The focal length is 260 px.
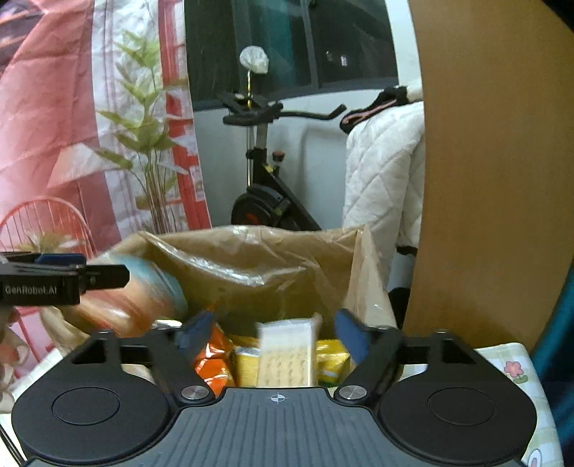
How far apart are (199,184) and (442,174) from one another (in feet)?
3.026

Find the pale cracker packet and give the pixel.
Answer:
[287,354]

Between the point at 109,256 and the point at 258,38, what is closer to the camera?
the point at 109,256

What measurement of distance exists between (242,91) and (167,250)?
5.144ft

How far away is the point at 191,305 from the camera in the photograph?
348 millimetres

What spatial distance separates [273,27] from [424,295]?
174.5cm

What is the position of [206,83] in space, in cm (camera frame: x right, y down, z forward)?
(-42.2, -104.6, 139.1)

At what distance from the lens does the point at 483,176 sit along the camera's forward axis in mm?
321

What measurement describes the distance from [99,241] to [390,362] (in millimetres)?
1025

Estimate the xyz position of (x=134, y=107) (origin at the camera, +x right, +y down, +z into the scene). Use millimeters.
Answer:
(-511, -529, 777)

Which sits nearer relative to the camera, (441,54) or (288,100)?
(441,54)

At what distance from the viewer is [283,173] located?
1467 millimetres

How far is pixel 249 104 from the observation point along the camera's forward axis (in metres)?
1.130

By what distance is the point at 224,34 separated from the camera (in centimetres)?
132.4

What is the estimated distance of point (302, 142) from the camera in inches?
51.51

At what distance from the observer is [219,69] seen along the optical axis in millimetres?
1411

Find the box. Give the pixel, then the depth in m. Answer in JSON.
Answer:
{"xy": [251, 262], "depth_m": 0.305}

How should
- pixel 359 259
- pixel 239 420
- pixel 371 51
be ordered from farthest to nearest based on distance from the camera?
pixel 371 51 → pixel 359 259 → pixel 239 420

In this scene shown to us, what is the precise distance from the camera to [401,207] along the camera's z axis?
1.939 feet

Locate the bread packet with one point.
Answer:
(133, 298)
